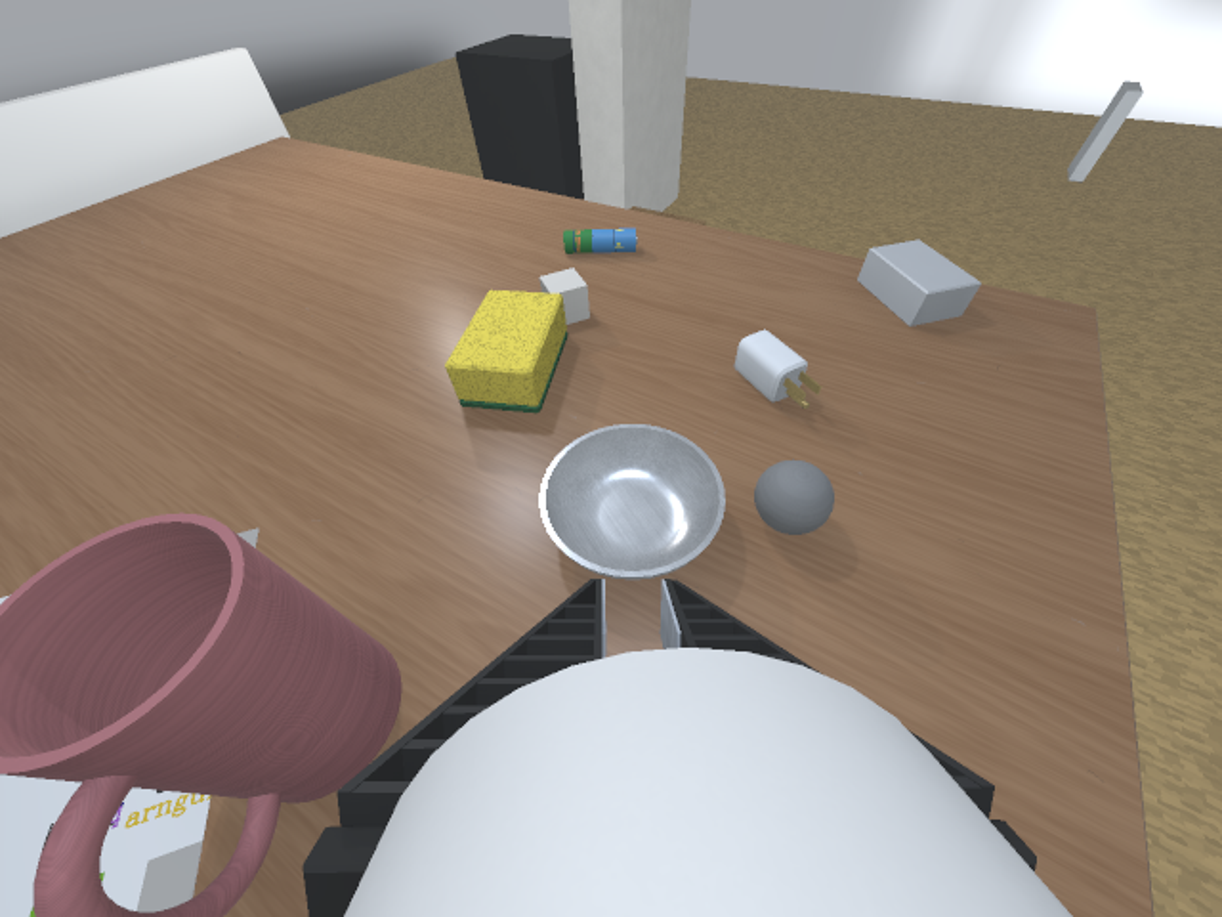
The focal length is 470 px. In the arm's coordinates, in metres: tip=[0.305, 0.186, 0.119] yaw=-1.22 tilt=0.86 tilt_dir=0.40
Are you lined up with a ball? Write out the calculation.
Ball: at (793, 497)
Where the gripper would land, going straight down: (633, 685)
Offset right in the picture: about 0.082 m
Offset up in the picture: about 0.075 m
Picture right, in the arm's axes = (cos(yaw), sin(yaw)) = (cos(-1.22), sin(-1.22)) = (0.344, -0.939)
Picture up, in the arm's axes = (-sin(yaw), cos(yaw)) = (0.939, 0.344)
Move = offset right * picture right + offset up * picture up = 0.082 * (0.344, -0.939) + 0.075 * (0.939, 0.344) = (0.099, -0.051) m
Target = tip + move = (0.305, 0.186) + (0.099, -0.051) = (0.404, 0.135) m
Distance to move = sqrt(0.099^2 + (-0.051)^2) = 0.111 m
Lined up (within 0.02 m)? 0.111 >= 0.02, so no
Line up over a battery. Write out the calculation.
Battery: at (598, 241)
Where the gripper would land, going straight down: (633, 685)
Offset right in the picture: about -0.017 m
Offset up in the picture: about 0.390 m
Picture right, in the arm's axes = (cos(yaw), sin(yaw)) = (cos(-1.22), sin(-1.22)) = (0.344, -0.939)
Picture up, in the arm's axes = (-sin(yaw), cos(yaw)) = (0.939, 0.344)
Move = offset right * picture right + offset up * picture up = -0.017 * (0.344, -0.939) + 0.390 * (0.939, 0.344) = (0.360, 0.150) m
Target = tip + move = (0.305, 0.186) + (0.360, 0.150) = (0.665, 0.336) m
Distance to move = sqrt(0.360^2 + 0.150^2) = 0.390 m
Lined up before the move (within 0.02 m)? 0.390 >= 0.02, so no
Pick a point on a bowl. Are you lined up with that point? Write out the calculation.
Bowl: at (632, 501)
Where the gripper would land, going straight down: (633, 685)
Offset right in the picture: about 0.004 m
Offset up in the picture: about 0.098 m
Picture right, in the arm's axes = (cos(yaw), sin(yaw)) = (cos(-1.22), sin(-1.22)) = (0.344, -0.939)
Picture up, in the arm's axes = (-sin(yaw), cos(yaw)) = (0.939, 0.344)
Move = offset right * picture right + offset up * picture up = 0.004 * (0.344, -0.939) + 0.098 * (0.939, 0.344) = (0.093, 0.030) m
Target = tip + move = (0.305, 0.186) + (0.093, 0.030) = (0.398, 0.216) m
Distance to move = sqrt(0.093^2 + 0.030^2) = 0.098 m
Lined up (within 0.02 m)? 0.098 >= 0.02, so no
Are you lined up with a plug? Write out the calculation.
Plug: at (774, 367)
Where the gripper would land, going straight down: (633, 685)
Offset right in the picture: about 0.100 m
Offset up in the picture: about 0.182 m
Picture right, in the arm's axes = (cos(yaw), sin(yaw)) = (cos(-1.22), sin(-1.22)) = (0.344, -0.939)
Picture up, in the arm's axes = (-sin(yaw), cos(yaw)) = (0.939, 0.344)
Move = offset right * picture right + offset up * picture up = 0.100 * (0.344, -0.939) + 0.182 * (0.939, 0.344) = (0.205, -0.031) m
Target = tip + move = (0.305, 0.186) + (0.205, -0.031) = (0.510, 0.155) m
Distance to move = sqrt(0.205^2 + (-0.031)^2) = 0.207 m
Lined up (within 0.02 m)? 0.207 >= 0.02, so no
